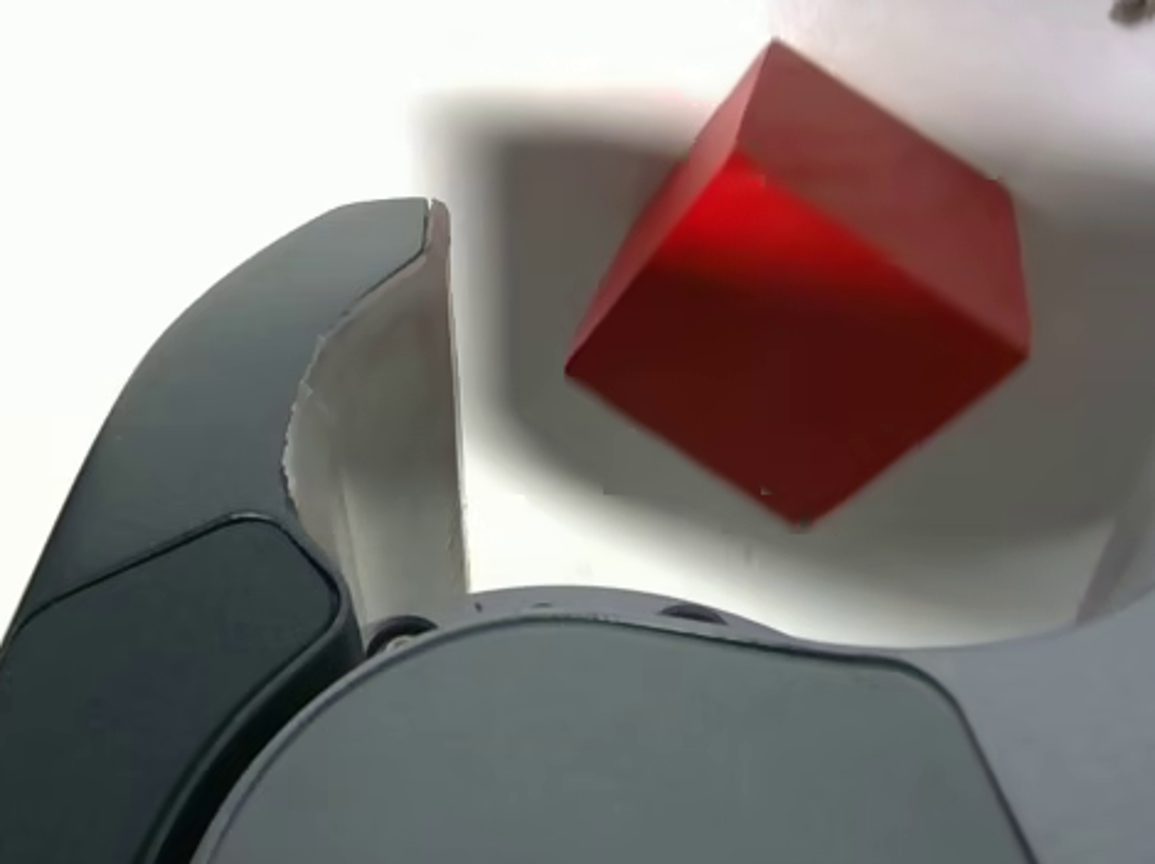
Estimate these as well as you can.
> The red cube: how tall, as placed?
About 4.3 cm.
